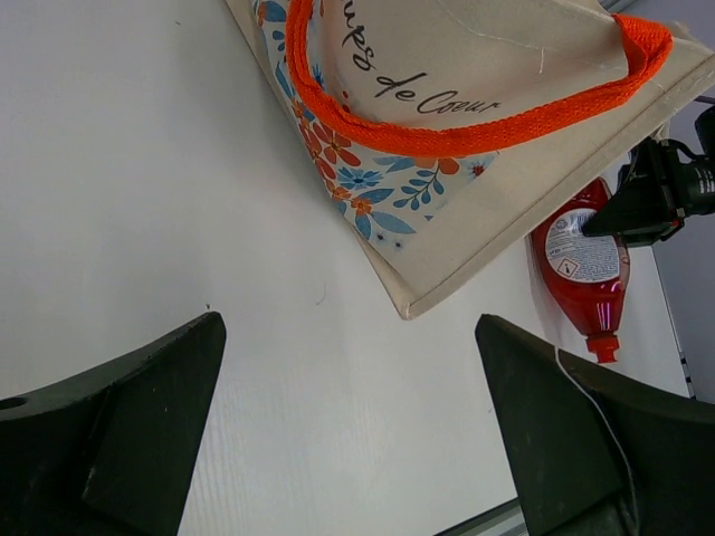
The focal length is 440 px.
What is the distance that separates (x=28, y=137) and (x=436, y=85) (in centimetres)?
24.7

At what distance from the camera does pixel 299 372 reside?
12.83 inches

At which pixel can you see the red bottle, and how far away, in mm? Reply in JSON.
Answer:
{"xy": [587, 262], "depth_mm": 472}

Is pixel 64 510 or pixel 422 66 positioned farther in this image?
pixel 422 66

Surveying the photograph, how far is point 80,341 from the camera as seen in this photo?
0.257m

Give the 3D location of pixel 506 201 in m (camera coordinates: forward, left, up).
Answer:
(0.300, -0.102, 0.049)

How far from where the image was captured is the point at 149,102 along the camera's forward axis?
310 mm

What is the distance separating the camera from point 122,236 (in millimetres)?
281

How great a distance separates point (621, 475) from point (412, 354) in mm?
320

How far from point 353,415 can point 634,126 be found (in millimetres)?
271

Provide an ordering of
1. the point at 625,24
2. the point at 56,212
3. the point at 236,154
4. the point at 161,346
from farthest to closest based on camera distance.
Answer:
the point at 236,154
the point at 56,212
the point at 625,24
the point at 161,346

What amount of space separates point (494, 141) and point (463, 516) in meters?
0.321

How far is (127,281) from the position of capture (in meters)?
0.277

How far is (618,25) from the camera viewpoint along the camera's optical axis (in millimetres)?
176

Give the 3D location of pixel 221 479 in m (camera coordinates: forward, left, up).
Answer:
(0.281, 0.089, -0.135)

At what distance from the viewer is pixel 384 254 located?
1.208ft

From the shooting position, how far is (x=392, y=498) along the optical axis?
1.129ft

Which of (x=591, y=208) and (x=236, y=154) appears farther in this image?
(x=591, y=208)
